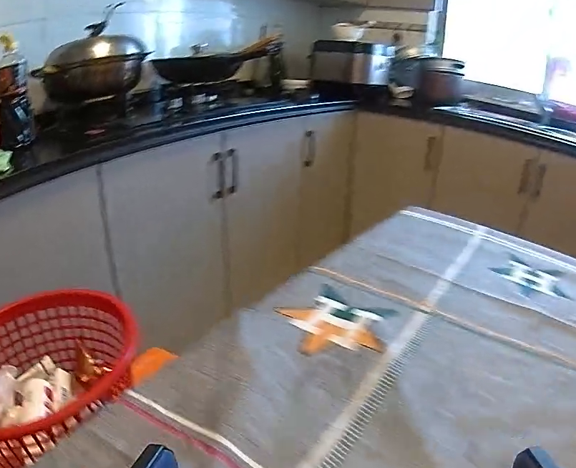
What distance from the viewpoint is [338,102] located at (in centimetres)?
160.1

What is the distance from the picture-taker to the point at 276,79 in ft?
6.079

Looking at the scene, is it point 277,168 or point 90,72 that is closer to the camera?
point 90,72

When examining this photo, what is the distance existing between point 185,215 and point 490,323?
0.883 metres

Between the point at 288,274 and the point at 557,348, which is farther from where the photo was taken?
the point at 288,274

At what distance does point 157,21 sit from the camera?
1467 millimetres

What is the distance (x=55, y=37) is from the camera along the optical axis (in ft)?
3.774

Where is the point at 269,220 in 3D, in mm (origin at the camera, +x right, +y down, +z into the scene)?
(-61, -44, 1449)

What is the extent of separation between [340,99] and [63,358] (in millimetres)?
1465

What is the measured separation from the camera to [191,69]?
4.313ft

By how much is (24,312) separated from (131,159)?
59.3cm

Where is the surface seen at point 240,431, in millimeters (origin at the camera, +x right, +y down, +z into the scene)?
(-33, 123, 257)

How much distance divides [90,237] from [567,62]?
5.886 ft

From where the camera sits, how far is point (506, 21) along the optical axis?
1792mm

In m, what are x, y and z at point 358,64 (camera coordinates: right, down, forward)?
(0.260, -0.692, 1.657)

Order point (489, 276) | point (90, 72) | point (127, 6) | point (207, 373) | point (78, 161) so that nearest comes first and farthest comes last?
point (207, 373) → point (489, 276) → point (78, 161) → point (90, 72) → point (127, 6)

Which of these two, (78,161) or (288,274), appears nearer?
(78,161)

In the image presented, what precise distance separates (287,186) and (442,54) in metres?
1.227

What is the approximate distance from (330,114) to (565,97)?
3.683 feet

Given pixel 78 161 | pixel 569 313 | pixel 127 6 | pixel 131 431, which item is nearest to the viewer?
pixel 131 431

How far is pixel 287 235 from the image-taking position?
1558mm

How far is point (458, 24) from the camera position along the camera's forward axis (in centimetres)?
194.5

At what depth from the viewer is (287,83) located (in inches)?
72.55
